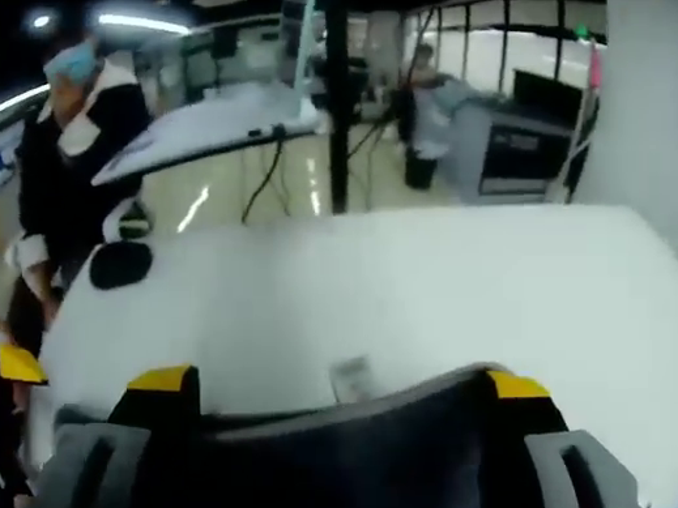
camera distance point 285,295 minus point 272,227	-81 millimetres
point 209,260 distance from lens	282 millimetres
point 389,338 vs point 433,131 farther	Point 433,131
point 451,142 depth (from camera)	1827 millimetres
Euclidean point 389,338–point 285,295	100 millimetres
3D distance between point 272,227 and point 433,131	2080 millimetres
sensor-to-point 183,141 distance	237 millimetres
